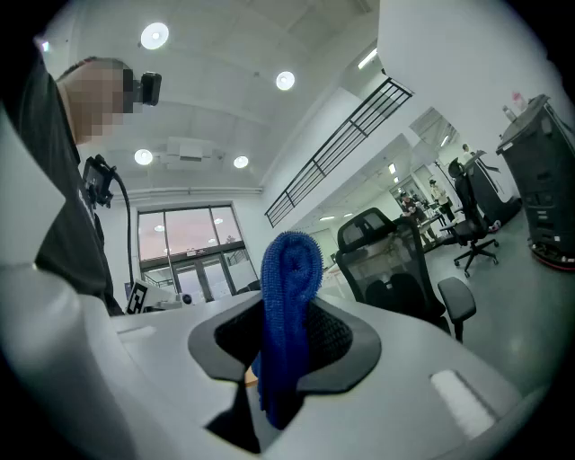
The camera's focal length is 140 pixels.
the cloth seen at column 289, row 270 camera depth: 0.09 metres
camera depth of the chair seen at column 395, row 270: 0.59 metres
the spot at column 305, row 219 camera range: 4.57 metres
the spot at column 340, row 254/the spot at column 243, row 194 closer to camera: The spot at column 340, row 254
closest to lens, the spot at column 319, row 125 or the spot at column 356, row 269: The spot at column 356, row 269
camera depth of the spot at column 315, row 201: 3.94 metres
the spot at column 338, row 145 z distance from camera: 3.26 metres
